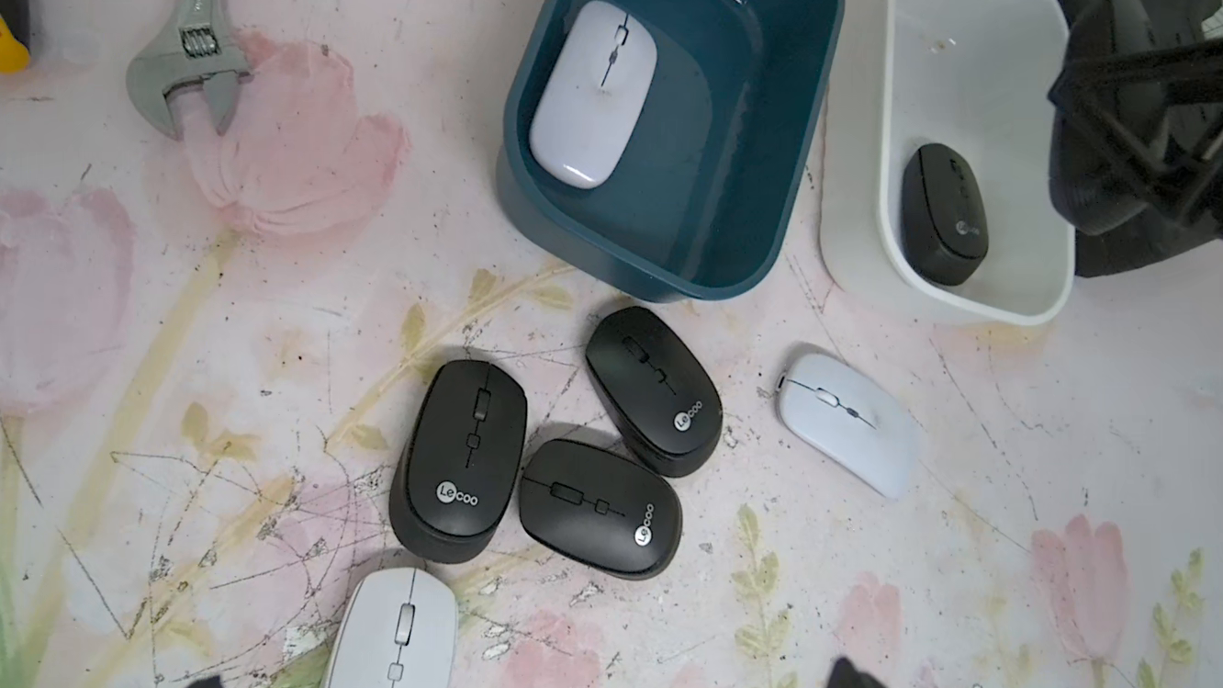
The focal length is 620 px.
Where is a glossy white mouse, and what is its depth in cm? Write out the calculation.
Location: (834, 407)
Endpoints: (785, 374), (915, 464)
Size in the image = √((915 - 785)² + (464 - 374)²) = 158 px
Physical size ≈ 10.4 cm
Distance from the camera = focal length × physical size / size in the image = 620 × 10.4 / 158 = 40.8 cm
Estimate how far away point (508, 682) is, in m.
0.329
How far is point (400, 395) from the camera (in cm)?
33.0
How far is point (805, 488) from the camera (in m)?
0.401
